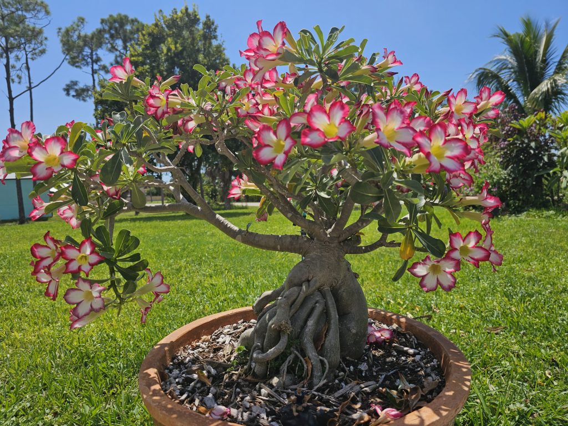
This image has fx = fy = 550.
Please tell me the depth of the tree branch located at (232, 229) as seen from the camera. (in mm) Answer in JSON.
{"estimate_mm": 828}
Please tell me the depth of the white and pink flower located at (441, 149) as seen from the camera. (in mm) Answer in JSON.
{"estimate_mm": 695}
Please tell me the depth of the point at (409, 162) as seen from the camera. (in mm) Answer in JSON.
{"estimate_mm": 714}
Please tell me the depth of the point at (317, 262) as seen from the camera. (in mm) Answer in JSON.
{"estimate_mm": 819}
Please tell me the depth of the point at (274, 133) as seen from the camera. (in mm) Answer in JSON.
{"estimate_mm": 708}
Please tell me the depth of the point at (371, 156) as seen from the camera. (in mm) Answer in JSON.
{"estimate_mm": 712}
